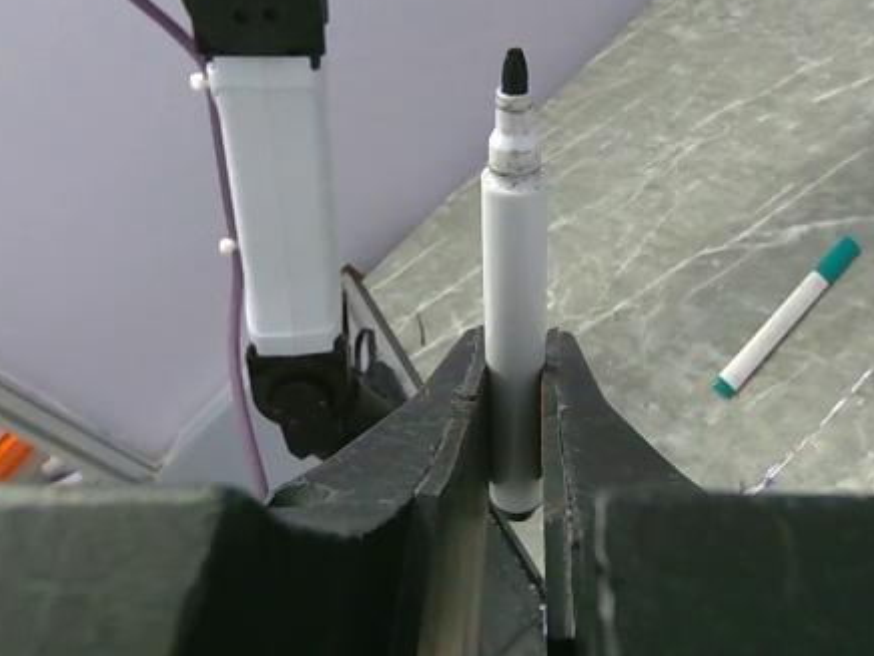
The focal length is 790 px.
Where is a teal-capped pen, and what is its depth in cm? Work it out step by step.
Location: (764, 342)
Edge pixels: (720, 391), (855, 240)
Apparent size = √((855 − 720)² + (391 − 240)²) = 203 px
Physical size ≈ 12.3 cm
Distance = focal length × physical size ÷ apparent size = 790 × 12.3 ÷ 203 = 47.9 cm
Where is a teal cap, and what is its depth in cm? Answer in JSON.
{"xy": [844, 251], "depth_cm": 47.3}
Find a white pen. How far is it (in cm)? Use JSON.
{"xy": [516, 201], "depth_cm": 10.8}
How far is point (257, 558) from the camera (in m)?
0.033
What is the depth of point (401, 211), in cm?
84.7
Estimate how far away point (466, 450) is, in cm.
8.8
